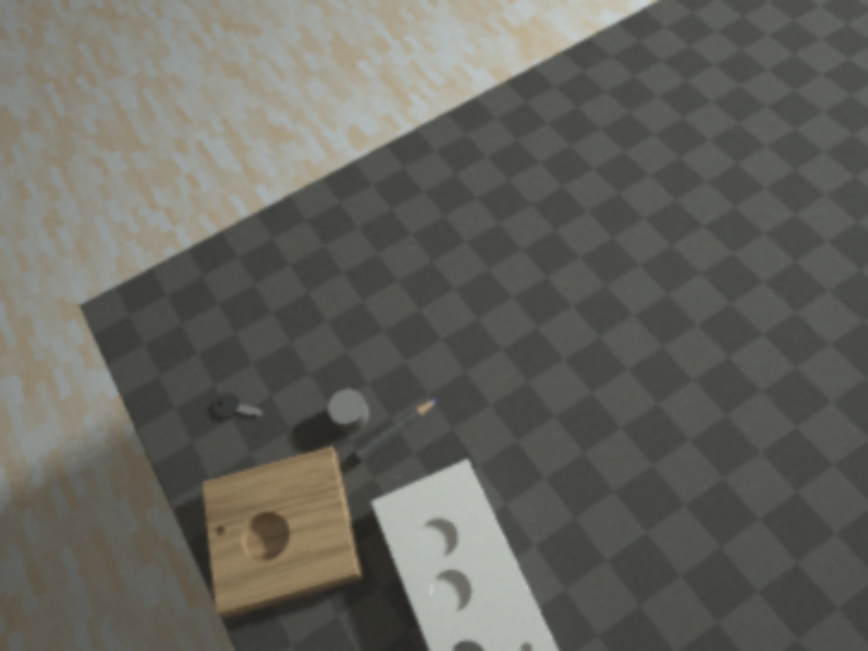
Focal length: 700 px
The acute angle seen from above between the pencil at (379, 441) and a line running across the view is 37°.
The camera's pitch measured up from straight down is 30°.
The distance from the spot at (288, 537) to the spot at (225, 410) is 13 centimeters.
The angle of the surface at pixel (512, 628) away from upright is 90°.
